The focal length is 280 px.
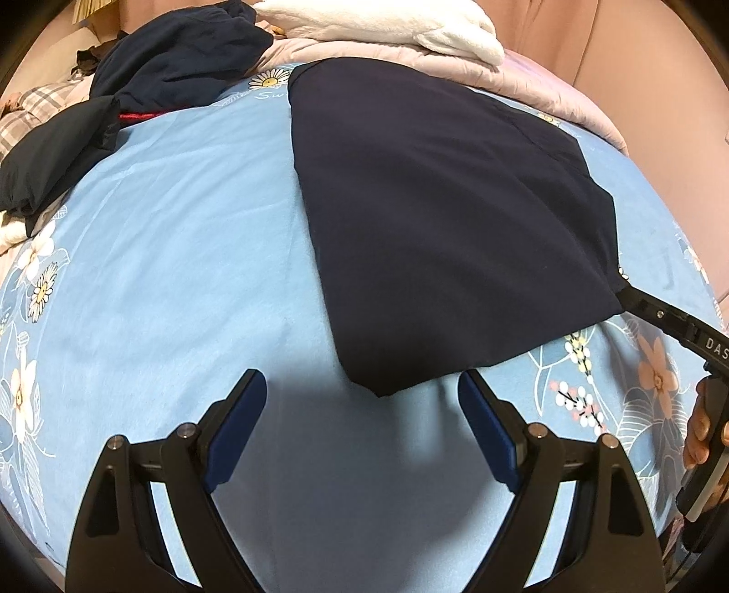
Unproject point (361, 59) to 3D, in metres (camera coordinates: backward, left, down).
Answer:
(-0.219, 0.002, -0.258)

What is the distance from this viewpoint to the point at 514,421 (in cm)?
7.4

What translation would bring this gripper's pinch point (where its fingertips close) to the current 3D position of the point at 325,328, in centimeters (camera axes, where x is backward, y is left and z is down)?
(-1.3, 1.9, -2.1)

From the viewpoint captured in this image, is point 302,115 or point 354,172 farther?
point 302,115

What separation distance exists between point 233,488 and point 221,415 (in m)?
0.054

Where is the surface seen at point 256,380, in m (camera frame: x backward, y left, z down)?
(-0.103, 0.043, 0.031)

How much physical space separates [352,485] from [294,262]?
0.125 metres

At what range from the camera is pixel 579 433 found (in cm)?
11.6

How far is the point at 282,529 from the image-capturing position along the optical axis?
90mm

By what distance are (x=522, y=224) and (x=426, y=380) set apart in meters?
0.111

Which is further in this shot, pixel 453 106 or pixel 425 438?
pixel 453 106

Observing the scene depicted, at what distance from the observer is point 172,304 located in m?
0.142

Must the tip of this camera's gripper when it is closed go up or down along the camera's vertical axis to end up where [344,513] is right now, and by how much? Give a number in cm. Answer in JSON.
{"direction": "down", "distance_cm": 5.8}

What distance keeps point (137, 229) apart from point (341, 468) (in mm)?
233

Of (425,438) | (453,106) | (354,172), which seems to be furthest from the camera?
(453,106)

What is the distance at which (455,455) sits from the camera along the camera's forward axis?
0.374 feet

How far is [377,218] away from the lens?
0.138m

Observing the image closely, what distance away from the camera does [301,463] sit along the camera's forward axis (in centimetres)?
10.8

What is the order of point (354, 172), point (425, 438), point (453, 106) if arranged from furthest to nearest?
point (453, 106) → point (354, 172) → point (425, 438)

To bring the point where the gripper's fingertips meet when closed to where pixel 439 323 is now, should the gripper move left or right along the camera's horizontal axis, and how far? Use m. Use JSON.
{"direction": "right", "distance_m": 0.034}

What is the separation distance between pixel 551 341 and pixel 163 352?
9.08 inches

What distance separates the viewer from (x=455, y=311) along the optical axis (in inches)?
4.93

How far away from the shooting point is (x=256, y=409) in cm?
10.0

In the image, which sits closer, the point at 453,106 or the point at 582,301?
the point at 582,301

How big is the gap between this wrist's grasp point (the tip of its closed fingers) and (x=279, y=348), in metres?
0.044

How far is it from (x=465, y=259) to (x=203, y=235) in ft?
0.559

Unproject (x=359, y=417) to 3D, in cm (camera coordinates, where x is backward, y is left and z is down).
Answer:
(-12.2, 0.2, 5.3)
